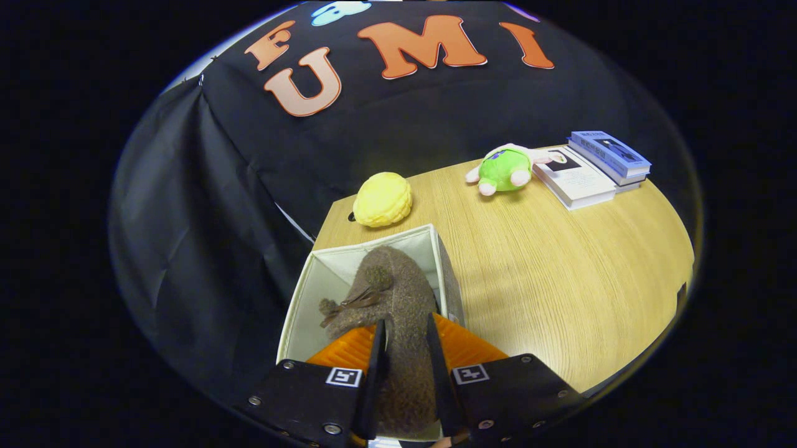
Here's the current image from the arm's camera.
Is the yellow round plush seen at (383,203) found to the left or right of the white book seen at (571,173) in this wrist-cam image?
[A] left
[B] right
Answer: A
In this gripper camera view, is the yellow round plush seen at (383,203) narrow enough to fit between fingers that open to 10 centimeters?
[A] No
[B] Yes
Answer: A
